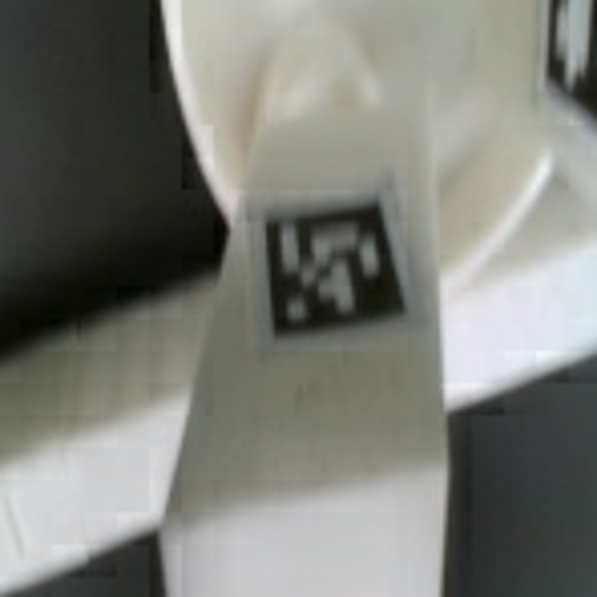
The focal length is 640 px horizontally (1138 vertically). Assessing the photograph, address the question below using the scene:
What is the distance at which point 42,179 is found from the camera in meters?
0.174

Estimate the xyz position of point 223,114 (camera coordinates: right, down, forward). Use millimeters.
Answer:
(-17, -24, 149)

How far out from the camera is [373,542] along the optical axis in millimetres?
80

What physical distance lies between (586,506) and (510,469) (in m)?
0.036

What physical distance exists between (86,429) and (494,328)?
0.108m

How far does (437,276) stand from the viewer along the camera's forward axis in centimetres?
10.0

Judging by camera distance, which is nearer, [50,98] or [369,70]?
[369,70]

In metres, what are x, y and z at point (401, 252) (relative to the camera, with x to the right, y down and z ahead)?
(0.017, -0.004, 0.102)

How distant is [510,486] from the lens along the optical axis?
0.754 feet

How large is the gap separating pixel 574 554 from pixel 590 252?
0.103 metres

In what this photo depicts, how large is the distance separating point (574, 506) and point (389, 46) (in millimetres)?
134

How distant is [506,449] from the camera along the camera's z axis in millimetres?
224

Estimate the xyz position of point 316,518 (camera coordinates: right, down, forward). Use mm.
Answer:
(2, 15, 78)

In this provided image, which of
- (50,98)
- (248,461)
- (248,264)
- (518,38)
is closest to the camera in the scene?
(248,461)

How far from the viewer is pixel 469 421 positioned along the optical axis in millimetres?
218

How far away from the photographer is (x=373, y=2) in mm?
165

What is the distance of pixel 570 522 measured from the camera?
239mm

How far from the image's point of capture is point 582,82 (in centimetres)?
11.9

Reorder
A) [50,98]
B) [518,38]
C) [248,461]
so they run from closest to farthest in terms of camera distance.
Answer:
[248,461], [518,38], [50,98]

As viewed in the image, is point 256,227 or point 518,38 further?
point 518,38

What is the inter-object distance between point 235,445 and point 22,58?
11.2 centimetres

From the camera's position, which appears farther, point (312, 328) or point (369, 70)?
point (369, 70)

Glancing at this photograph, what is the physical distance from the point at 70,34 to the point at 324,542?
0.386 ft
